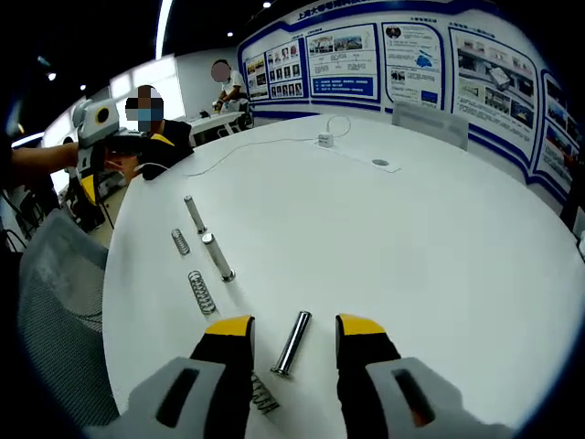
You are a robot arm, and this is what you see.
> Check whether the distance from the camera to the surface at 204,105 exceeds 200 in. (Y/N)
N
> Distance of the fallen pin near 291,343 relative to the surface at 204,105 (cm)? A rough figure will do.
488 cm
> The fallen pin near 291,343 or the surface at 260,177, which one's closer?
the fallen pin near 291,343
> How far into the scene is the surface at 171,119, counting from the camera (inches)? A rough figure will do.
124 in
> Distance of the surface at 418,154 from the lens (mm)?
458 mm
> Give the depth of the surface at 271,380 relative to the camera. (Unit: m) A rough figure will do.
0.11 m
